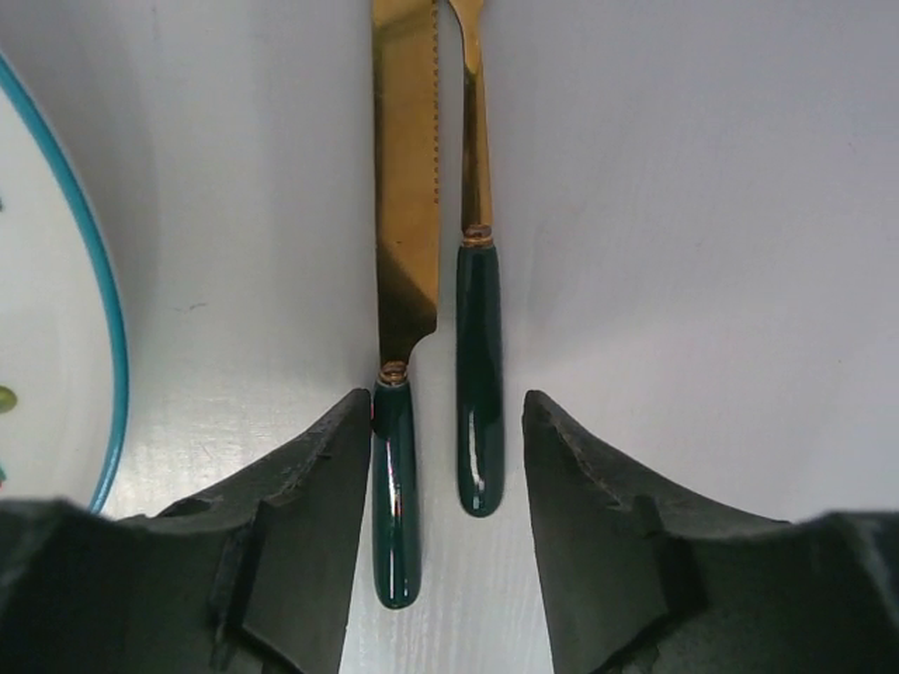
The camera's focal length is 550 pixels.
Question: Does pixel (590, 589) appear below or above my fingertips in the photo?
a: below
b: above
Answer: a

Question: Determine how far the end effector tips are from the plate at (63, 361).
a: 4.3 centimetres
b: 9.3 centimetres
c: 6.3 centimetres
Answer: b

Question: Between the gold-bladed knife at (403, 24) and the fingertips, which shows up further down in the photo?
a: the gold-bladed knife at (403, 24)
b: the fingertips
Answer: b

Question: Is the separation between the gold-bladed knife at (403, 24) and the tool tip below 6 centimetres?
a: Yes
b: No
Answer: b

